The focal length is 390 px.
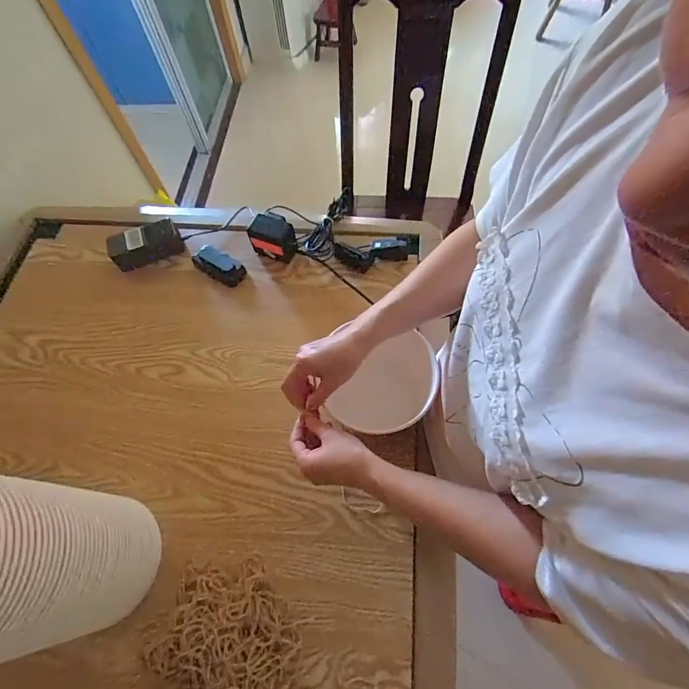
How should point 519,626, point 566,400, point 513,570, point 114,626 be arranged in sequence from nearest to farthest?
point 566,400, point 513,570, point 519,626, point 114,626

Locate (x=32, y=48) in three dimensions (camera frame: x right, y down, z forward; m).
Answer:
(-0.813, -0.770, 1.014)

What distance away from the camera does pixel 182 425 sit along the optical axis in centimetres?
63.0

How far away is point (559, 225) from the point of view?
28.0 cm

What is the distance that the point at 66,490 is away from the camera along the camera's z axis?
0.472m

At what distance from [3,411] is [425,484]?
697 millimetres

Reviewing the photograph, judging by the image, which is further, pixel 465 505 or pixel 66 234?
pixel 66 234

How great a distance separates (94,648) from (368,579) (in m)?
0.362

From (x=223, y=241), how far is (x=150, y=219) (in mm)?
216

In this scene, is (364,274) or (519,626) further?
(364,274)

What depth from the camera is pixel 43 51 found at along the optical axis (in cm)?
103.9

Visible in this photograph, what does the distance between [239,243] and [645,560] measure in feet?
2.517

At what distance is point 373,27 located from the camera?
149.4 centimetres

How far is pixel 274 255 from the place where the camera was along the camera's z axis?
2.461 ft

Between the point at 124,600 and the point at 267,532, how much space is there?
18.4 cm

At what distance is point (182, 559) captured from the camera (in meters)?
0.540

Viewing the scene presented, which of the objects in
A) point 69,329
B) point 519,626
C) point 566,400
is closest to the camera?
point 566,400

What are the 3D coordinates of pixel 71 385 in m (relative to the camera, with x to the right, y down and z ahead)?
(-0.473, 0.072, 0.674)

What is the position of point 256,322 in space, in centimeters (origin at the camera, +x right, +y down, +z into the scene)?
(-16.0, -4.0, 70.8)

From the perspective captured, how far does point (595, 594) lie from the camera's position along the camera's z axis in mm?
280

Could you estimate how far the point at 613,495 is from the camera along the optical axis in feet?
0.762

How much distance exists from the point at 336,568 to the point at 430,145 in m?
1.158

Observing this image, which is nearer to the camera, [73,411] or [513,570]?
[513,570]
